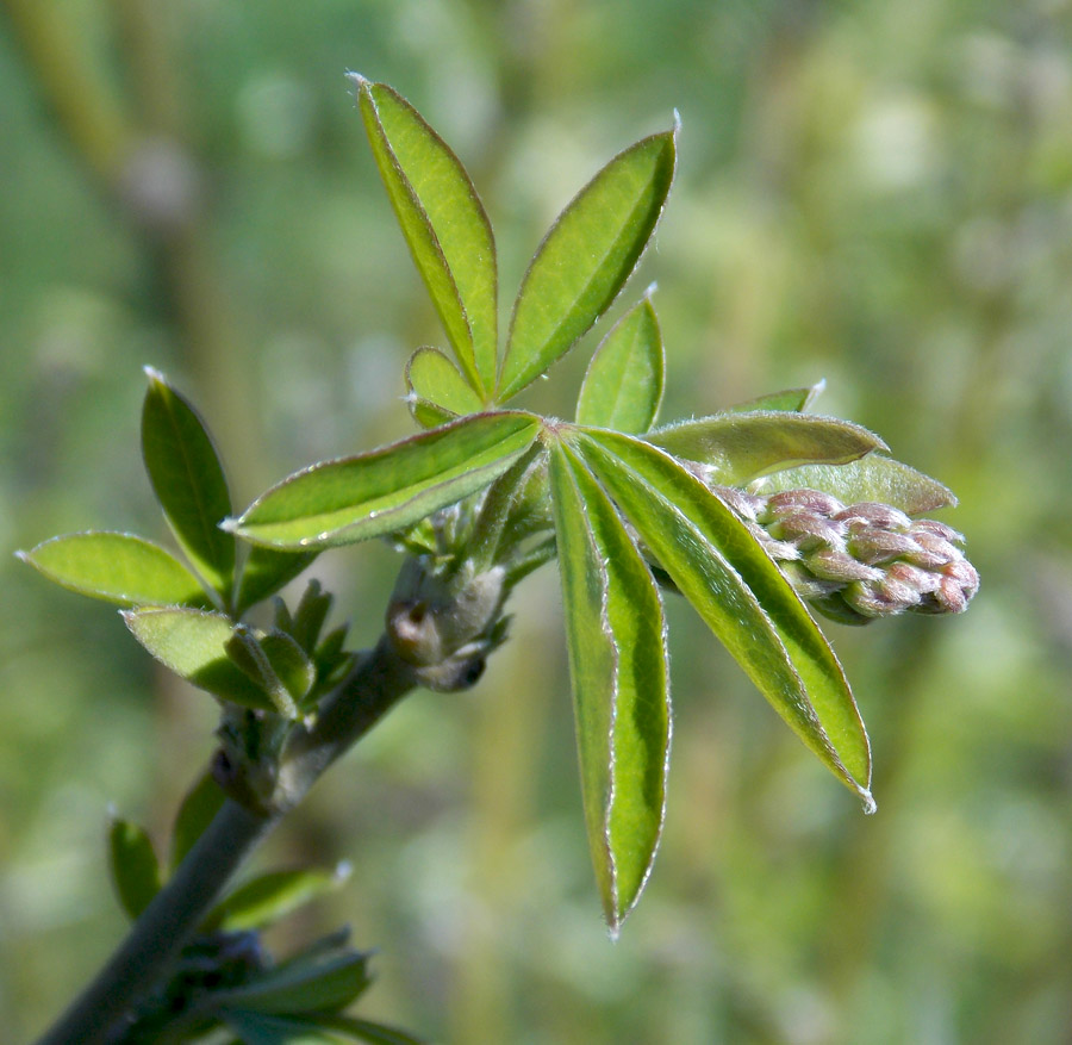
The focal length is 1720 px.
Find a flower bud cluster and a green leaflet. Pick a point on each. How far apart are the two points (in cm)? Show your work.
Flower bud cluster: at (858, 555), depth ≈ 11.4 cm
Green leaflet: at (614, 684), depth ≈ 10.4 cm
Difference in the image plane ≈ 1.8 cm
Depth difference = 11.4 - 10.4 = 1.0 cm
Straight-line distance = √(difference in the image plane² + depth difference²) = √(1.8² + 1.0²) = 2.1 cm
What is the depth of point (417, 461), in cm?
10.7
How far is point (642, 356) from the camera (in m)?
0.13
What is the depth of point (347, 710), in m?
0.12
